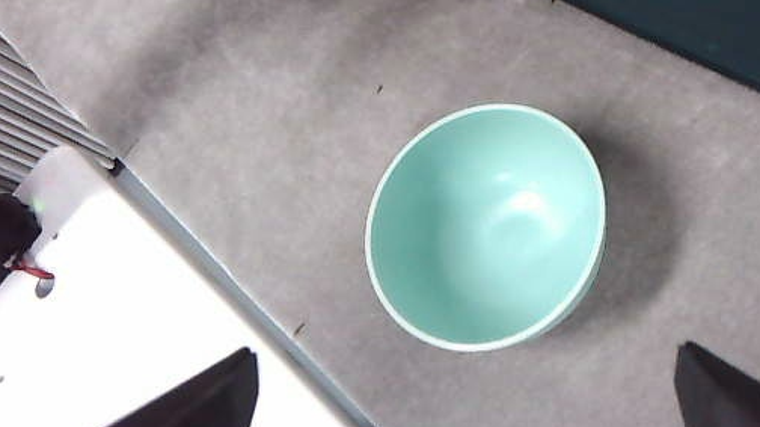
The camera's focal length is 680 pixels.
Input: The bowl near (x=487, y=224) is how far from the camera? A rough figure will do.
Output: Approx. 15 inches
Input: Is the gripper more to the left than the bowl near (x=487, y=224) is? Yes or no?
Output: Yes
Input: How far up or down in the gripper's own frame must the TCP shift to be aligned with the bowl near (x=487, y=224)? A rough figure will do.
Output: Down by 3 inches
